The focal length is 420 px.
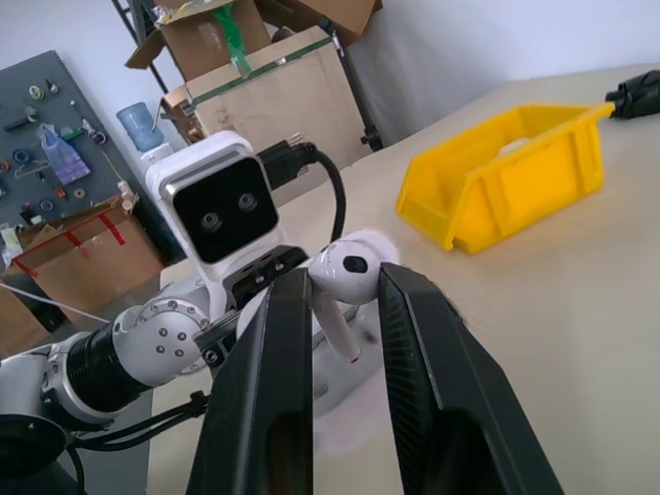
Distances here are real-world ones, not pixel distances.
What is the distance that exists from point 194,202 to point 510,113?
39.8 cm

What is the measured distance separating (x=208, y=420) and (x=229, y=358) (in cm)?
1.1

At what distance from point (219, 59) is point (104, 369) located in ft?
3.09

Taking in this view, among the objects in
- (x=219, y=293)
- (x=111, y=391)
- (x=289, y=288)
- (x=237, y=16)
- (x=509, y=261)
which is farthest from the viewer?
(x=237, y=16)

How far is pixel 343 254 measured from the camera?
0.333 feet

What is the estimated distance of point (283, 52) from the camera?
3.275ft

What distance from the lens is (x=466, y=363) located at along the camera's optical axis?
0.212 ft

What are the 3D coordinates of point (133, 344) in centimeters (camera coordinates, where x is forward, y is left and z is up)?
(24.8, 12.0, -5.9)

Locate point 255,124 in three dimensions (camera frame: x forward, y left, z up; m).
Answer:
(1.032, 0.187, 0.310)

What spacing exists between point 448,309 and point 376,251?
1.27 inches

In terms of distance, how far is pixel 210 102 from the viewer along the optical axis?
0.99 metres

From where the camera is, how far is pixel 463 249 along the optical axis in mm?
378

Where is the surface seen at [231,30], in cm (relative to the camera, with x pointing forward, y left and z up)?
(96.3, 23.3, 51.3)

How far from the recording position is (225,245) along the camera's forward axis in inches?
7.24

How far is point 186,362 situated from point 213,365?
0.08m

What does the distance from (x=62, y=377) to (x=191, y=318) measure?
9.2 centimetres

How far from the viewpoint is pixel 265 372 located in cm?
6.2

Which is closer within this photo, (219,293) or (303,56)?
(219,293)

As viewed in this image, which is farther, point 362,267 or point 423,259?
point 423,259

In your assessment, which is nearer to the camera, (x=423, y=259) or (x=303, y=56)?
(x=423, y=259)

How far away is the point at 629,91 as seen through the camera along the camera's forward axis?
1.521 feet

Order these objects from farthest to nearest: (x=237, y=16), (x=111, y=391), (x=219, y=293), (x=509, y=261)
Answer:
(x=237, y=16) → (x=509, y=261) → (x=111, y=391) → (x=219, y=293)

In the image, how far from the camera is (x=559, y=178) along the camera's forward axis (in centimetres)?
36.0
